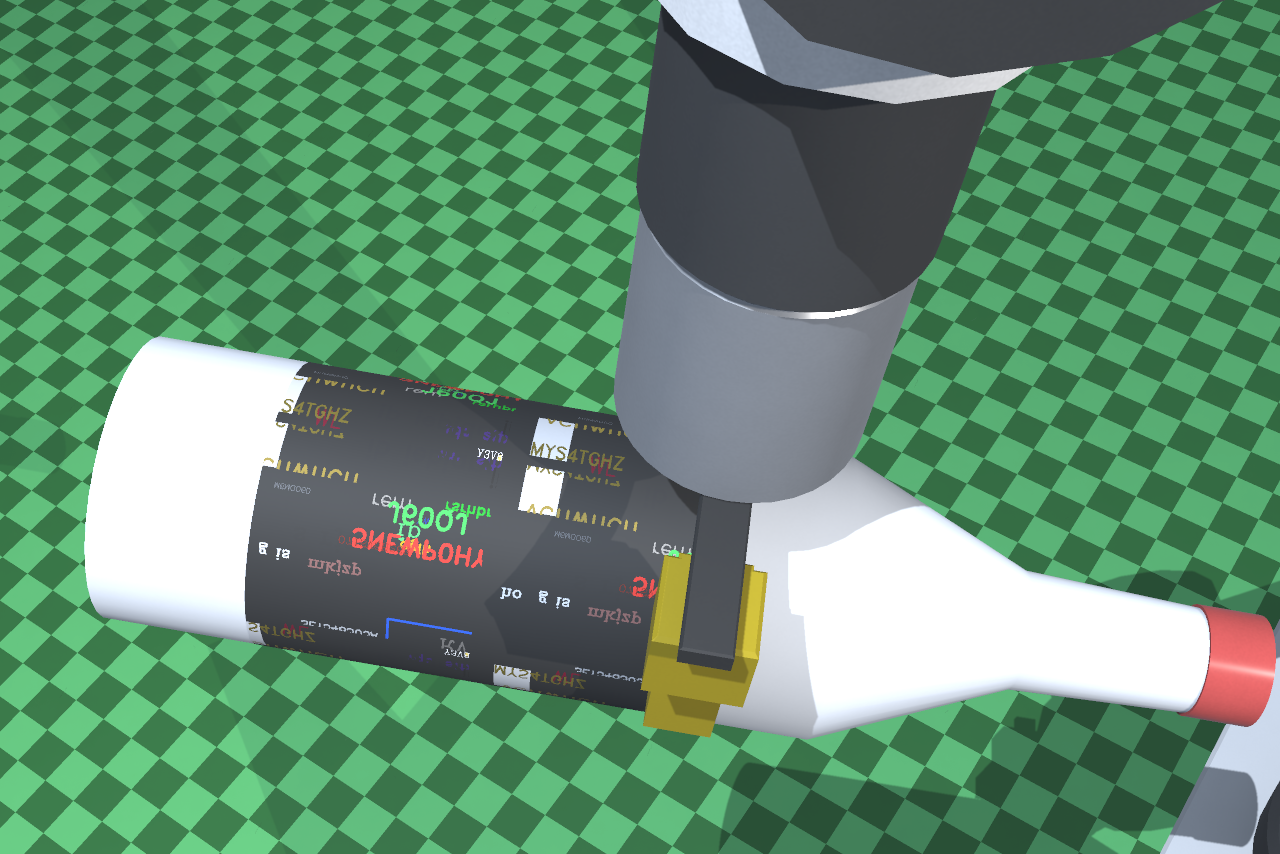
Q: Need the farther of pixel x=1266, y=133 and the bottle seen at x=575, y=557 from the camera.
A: Pixel x=1266, y=133
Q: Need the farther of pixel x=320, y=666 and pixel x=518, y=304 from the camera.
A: Pixel x=518, y=304
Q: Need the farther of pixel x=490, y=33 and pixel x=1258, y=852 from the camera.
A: Pixel x=490, y=33
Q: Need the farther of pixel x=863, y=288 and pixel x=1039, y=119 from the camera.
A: Pixel x=1039, y=119
